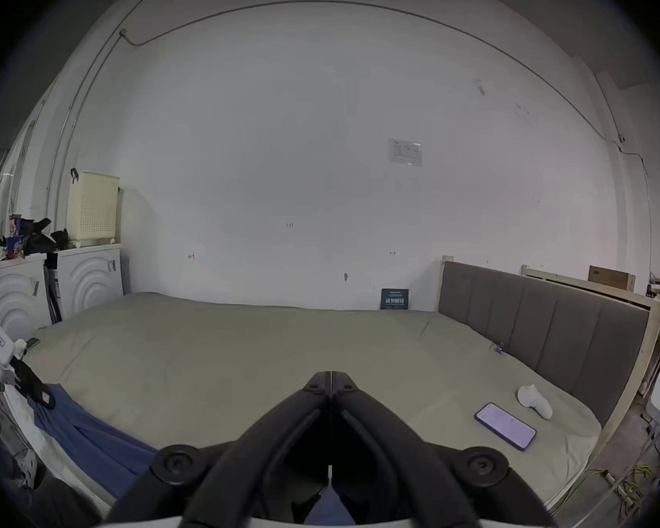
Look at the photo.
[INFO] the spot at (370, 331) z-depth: 3.0 feet
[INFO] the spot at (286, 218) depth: 4.0 feet
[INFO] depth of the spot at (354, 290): 4.2 feet
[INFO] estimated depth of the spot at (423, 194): 4.1 feet
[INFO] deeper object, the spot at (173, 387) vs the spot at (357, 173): the spot at (357, 173)
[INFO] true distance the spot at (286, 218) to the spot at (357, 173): 1.6 feet
